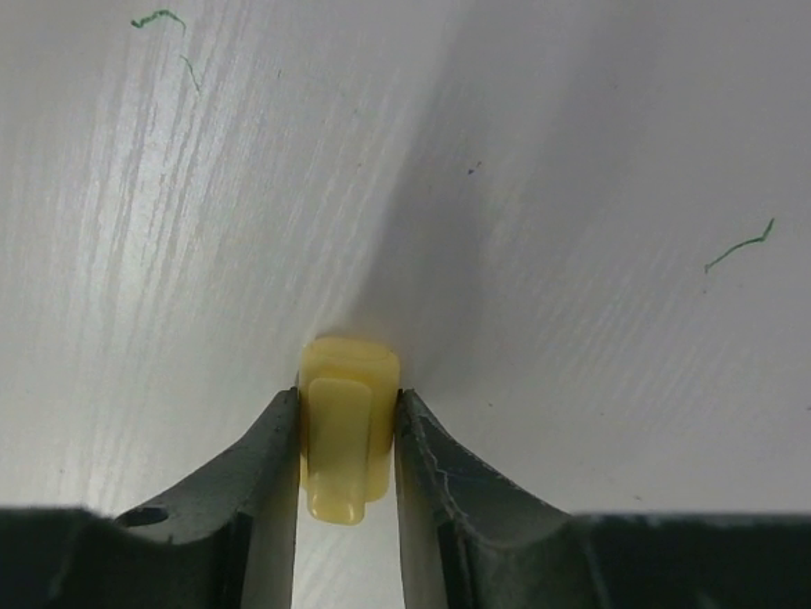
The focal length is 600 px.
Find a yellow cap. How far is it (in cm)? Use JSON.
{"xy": [350, 370], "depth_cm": 13.4}
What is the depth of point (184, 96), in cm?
12.6
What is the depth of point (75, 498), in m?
0.173
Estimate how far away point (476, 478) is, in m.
0.091
